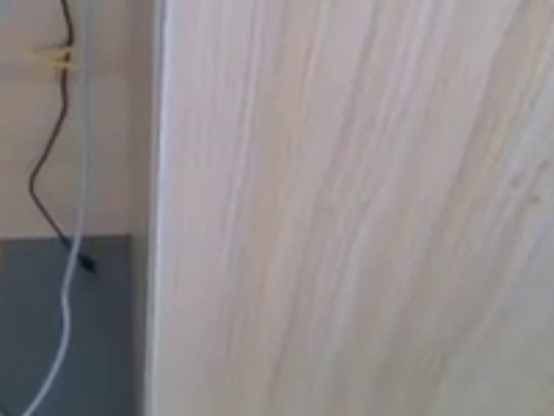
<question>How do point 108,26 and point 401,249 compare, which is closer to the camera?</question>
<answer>Point 401,249.</answer>
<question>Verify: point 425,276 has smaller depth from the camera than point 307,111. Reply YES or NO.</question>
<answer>NO.</answer>
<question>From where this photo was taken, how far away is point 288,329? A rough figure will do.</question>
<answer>About 585 mm.</answer>
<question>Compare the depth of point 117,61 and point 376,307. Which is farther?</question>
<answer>Point 117,61.</answer>
